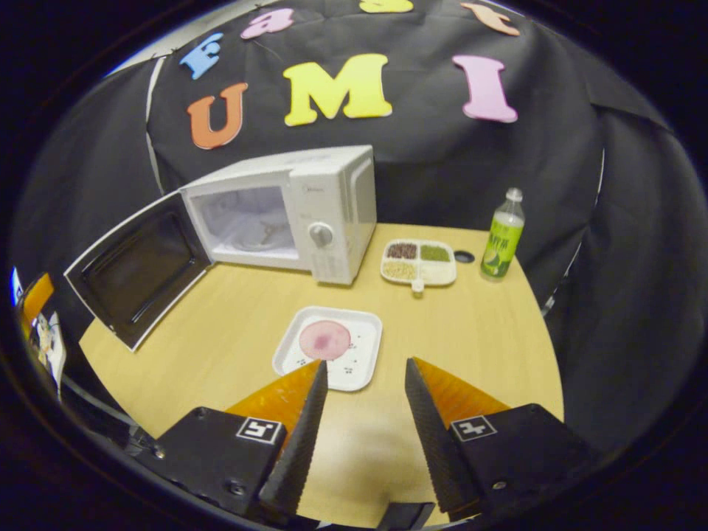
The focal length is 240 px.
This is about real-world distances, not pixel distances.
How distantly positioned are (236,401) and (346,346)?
0.663ft

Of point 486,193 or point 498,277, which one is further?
point 486,193

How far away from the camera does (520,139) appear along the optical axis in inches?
18.44

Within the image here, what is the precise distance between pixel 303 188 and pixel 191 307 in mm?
390

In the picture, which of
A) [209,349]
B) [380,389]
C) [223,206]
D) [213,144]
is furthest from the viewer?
[213,144]

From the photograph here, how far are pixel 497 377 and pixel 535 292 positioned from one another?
78.9cm

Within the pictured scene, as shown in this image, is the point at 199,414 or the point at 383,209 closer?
the point at 199,414

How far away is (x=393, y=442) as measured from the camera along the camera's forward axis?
204 mm

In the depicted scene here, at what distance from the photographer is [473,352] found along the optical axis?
302 mm

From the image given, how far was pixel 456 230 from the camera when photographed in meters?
0.627

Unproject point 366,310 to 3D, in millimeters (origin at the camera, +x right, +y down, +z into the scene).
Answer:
(21, 89, 405)

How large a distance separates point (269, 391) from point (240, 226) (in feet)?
2.052

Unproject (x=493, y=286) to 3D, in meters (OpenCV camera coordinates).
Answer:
(0.284, 0.047, 0.418)

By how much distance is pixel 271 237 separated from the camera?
0.566 m

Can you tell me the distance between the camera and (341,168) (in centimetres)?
32.5

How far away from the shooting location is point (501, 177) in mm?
574

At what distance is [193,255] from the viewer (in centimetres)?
49.3
